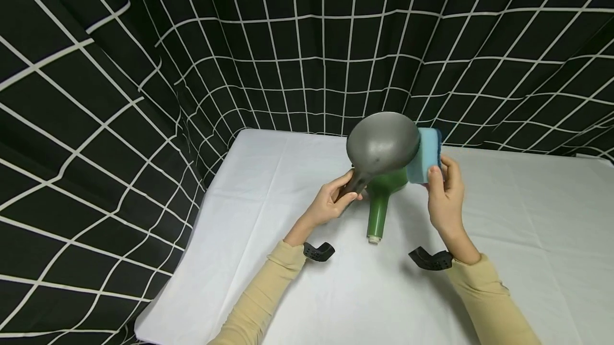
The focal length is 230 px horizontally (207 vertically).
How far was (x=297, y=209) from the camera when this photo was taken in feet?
1.803

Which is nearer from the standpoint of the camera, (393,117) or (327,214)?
(393,117)

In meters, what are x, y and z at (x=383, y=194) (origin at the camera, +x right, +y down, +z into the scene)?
(0.185, 0.056, 0.516)

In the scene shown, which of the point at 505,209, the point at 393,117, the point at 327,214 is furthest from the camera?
the point at 505,209

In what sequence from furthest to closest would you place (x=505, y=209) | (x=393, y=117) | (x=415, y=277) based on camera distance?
(x=505, y=209), (x=415, y=277), (x=393, y=117)

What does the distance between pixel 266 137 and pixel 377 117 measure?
415 millimetres

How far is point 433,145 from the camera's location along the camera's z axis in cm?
36.4

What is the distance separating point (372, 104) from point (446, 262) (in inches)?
15.99

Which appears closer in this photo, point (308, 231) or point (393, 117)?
point (393, 117)

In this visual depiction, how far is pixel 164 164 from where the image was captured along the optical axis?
397 millimetres

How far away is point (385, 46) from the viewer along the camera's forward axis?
1.489 ft

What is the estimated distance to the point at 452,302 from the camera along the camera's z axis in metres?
0.413

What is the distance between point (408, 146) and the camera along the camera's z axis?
373 mm

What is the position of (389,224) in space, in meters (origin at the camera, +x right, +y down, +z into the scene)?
(0.194, 0.129, 0.505)

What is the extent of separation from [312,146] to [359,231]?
0.983 feet

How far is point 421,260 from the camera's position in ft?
1.203

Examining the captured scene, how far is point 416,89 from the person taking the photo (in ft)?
1.643

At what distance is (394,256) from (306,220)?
213 mm

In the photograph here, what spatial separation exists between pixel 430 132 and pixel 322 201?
21.6cm

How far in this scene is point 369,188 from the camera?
52.9 centimetres

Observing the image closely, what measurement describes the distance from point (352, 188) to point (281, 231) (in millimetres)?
205

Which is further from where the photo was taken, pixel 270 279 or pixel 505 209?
pixel 505 209

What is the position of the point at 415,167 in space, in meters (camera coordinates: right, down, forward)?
(0.193, -0.009, 0.387)
